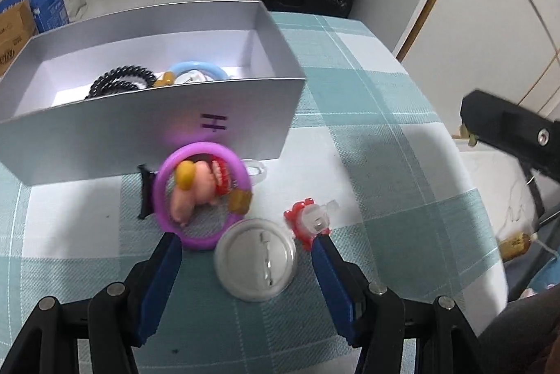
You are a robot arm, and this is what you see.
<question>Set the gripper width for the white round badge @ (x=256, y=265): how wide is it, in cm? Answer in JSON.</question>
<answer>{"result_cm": 4.2}</answer>
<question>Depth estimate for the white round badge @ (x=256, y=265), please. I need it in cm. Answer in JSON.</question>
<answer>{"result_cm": 11.8}</answer>
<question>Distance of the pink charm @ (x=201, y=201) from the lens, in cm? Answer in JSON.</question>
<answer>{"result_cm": 12.5}</answer>
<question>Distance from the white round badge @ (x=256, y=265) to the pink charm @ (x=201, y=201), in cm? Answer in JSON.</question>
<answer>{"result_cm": 4.2}</answer>
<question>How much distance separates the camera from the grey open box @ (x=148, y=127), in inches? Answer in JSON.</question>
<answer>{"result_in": 4.3}</answer>
